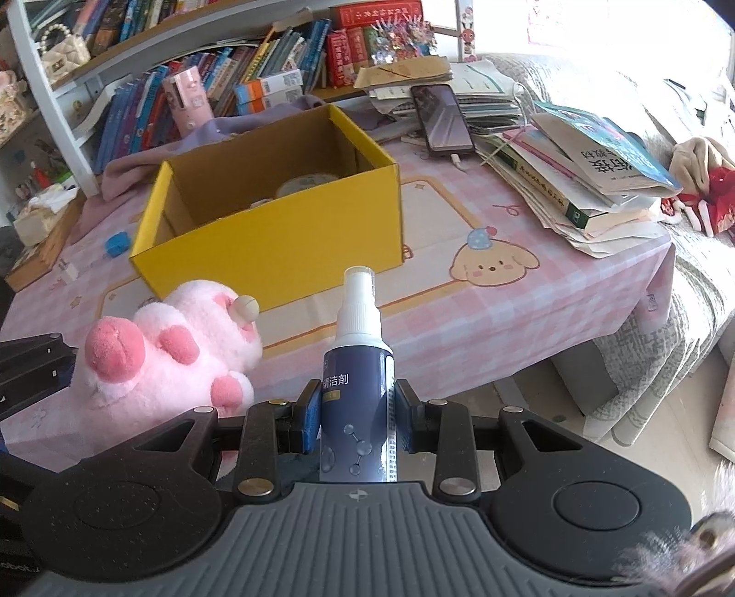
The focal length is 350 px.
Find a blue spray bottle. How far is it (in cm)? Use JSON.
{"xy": [356, 372], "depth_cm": 13.2}
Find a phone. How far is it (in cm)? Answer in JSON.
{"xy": [440, 117], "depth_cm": 49.1}
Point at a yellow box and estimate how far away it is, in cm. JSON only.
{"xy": [275, 243], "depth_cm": 28.5}
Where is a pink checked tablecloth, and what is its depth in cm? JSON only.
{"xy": [505, 294], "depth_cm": 32.0}
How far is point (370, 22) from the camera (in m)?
0.612
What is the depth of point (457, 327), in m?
0.308
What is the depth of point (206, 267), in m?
0.278
